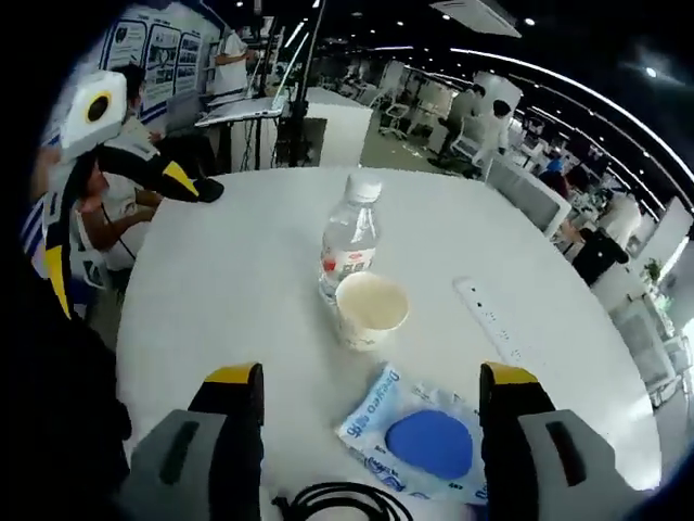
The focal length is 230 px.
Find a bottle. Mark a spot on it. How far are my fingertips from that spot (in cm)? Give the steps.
Where the fingertips would meet: pixel (385, 359), depth: about 12.8 cm
Bottle: pixel (352, 232), depth: about 22.8 cm
Ahead = object depth - fingertip depth = 22.8 - 12.8 = 10.0 cm
Right of the fingertips: about -2.4 cm
Down from the fingertips: about -8.8 cm
Distance = sqrt(ahead^2 + right^2 + down^2) = sqrt(10.0^2 + (-2.4)^2 + (-8.8)^2) = 13.5 cm
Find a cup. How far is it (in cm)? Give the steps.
Pixel: (372, 303)
Opposite edges: (369, 273), (375, 348)
Size in pixels = sqrt((375 - 369)^2 + (348 - 273)^2) = 75 px
Physical size: about 8.4 cm
Depth = focal length * physical size / size in pixels = 230 * 8.4 / 75 = 25.8 cm
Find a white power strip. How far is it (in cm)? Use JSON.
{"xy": [473, 295], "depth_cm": 39.1}
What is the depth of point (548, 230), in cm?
72.8
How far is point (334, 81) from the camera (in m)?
3.83
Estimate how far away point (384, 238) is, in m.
0.45
